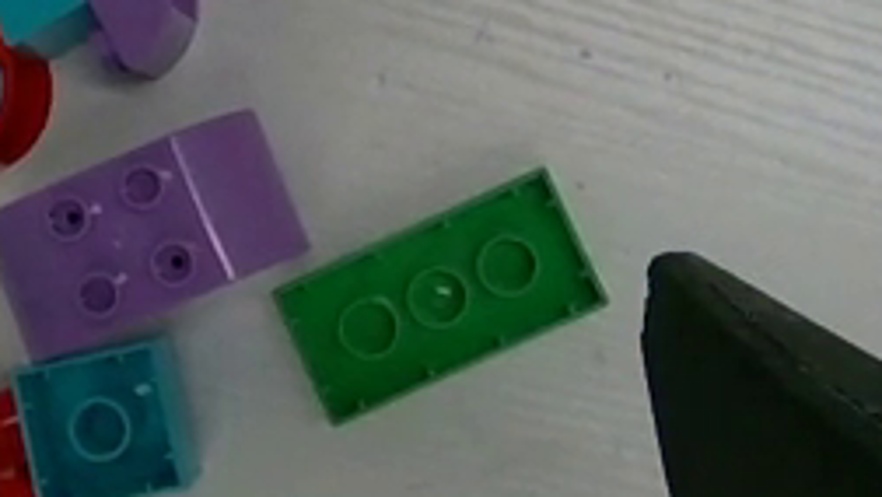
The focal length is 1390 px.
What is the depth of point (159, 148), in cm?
27.1
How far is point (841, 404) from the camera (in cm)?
9.9
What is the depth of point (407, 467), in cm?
30.1
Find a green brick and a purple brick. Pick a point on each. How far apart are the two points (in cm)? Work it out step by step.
Green brick: pixel (488, 274), depth ≈ 29.2 cm
Purple brick: pixel (110, 250), depth ≈ 27.3 cm
Gap in the image plane ≈ 7.7 cm
Depth gap = 29.2 - 27.3 = 1.9 cm
Distance = √(gap in the image plane² + depth gap²) = √(7.7² + 1.9²) = 7.9 cm
